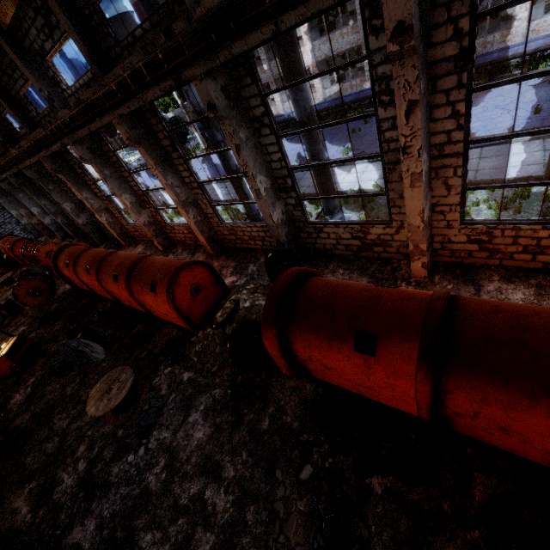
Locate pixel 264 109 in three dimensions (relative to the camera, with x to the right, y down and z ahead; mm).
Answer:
(-289, -4446, 7391)

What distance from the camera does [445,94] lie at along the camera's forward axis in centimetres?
530

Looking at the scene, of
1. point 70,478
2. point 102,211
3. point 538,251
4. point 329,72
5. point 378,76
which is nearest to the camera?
point 378,76

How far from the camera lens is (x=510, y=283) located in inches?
267

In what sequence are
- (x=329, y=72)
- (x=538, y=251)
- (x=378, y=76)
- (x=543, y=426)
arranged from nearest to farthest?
(x=543, y=426) < (x=378, y=76) < (x=329, y=72) < (x=538, y=251)

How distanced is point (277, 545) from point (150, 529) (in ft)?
9.60

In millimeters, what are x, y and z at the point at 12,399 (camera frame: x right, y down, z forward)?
(-10792, 5105, 11305)

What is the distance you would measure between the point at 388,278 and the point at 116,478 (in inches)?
361

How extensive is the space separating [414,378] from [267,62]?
29.5 m

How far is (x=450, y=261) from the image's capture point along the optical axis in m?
7.85

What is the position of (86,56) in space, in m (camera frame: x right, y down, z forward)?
(-5.85, -6.78, 8.52)

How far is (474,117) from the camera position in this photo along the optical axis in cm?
1453

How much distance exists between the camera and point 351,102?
22125 millimetres

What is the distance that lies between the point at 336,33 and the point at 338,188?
1560 centimetres

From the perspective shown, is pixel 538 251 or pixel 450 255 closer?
pixel 538 251

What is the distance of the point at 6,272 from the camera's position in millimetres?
25438

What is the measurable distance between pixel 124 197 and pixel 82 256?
3.79 metres

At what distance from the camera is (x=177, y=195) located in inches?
442

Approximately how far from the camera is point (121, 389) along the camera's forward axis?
324 inches

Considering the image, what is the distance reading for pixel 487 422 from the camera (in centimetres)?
430

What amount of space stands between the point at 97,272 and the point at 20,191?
19404 mm

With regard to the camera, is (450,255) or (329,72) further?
(450,255)

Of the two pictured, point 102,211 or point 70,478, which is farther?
point 102,211
